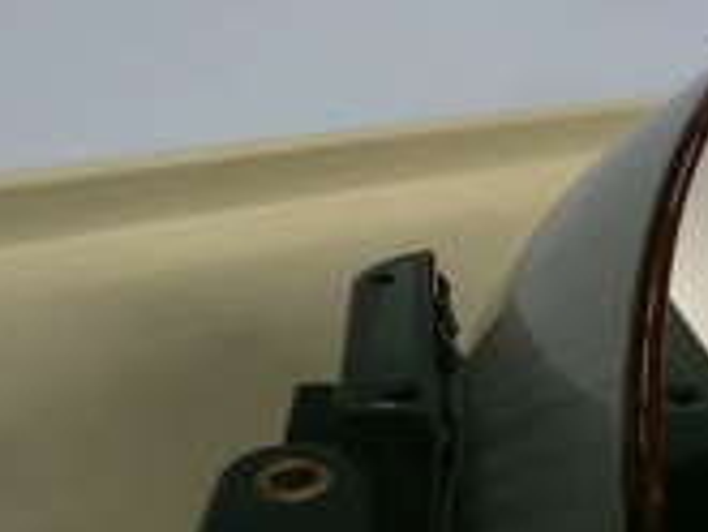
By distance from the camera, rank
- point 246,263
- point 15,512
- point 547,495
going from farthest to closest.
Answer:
point 246,263
point 15,512
point 547,495

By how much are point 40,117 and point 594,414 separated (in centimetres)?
14.5

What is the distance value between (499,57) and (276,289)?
0.362 feet

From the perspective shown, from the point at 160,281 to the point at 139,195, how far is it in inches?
0.63

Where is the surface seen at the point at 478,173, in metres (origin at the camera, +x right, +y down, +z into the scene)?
(0.029, -0.021, 0.218)

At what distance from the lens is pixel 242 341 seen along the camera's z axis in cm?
17.1

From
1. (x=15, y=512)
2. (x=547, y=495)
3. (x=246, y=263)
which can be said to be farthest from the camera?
(x=246, y=263)

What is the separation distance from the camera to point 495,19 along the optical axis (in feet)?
0.86

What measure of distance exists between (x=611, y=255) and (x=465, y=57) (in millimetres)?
175

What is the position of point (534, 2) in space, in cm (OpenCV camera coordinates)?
(5.4, -7.8, 27.6)

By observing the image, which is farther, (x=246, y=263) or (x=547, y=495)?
(x=246, y=263)

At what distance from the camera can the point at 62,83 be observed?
0.19 meters

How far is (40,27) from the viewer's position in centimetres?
19.8

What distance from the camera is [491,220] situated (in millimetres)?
212

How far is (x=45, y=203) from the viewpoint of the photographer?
16.3cm

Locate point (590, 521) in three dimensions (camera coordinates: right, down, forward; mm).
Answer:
(18, 19, 68)

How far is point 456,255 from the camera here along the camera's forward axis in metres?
0.20

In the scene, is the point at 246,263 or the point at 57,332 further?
the point at 246,263

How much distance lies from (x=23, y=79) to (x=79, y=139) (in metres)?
0.02

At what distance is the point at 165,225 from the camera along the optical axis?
0.18m

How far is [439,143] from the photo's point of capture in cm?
20.7

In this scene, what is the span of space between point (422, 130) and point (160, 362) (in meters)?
0.08

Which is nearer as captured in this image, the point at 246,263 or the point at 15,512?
the point at 15,512
